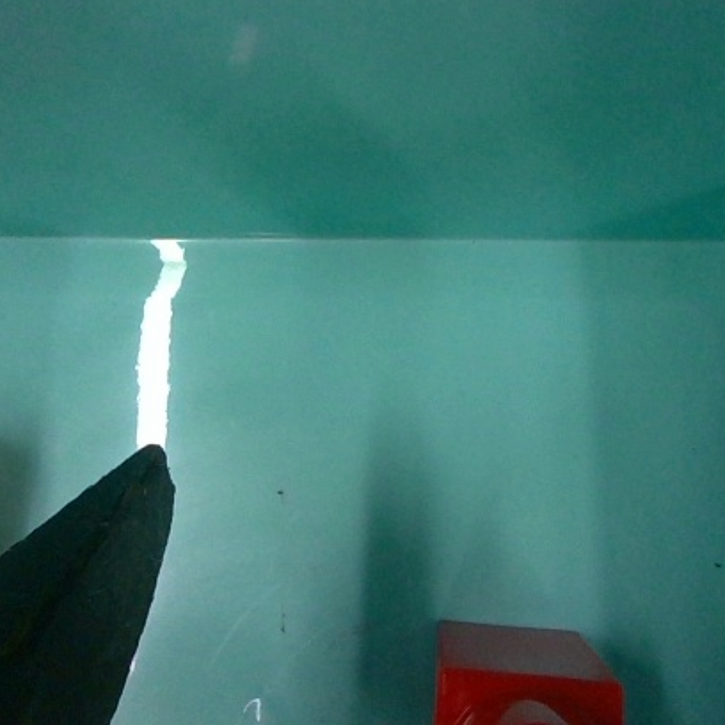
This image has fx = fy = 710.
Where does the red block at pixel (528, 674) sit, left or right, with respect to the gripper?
Right!
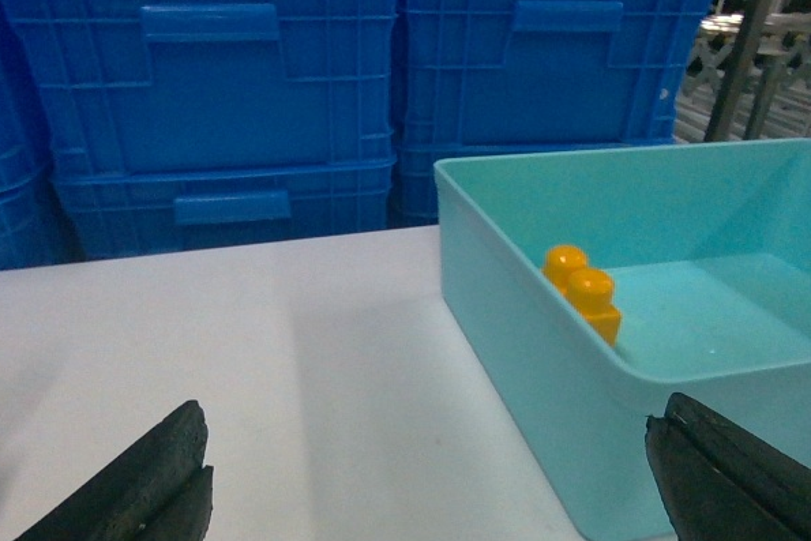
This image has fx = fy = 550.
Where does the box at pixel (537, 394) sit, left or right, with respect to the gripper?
Right!
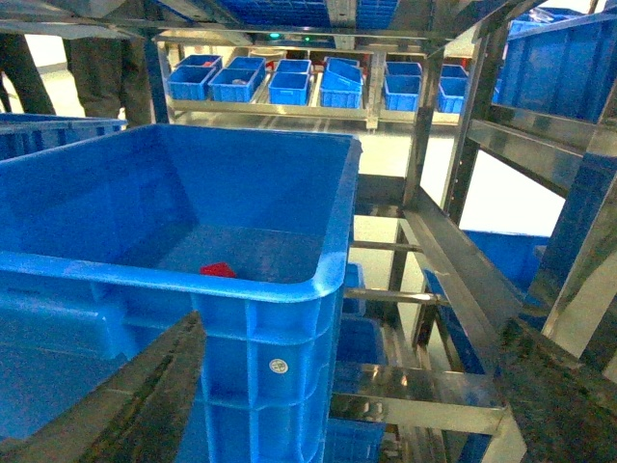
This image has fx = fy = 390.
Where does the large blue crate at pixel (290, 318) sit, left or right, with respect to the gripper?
Left!
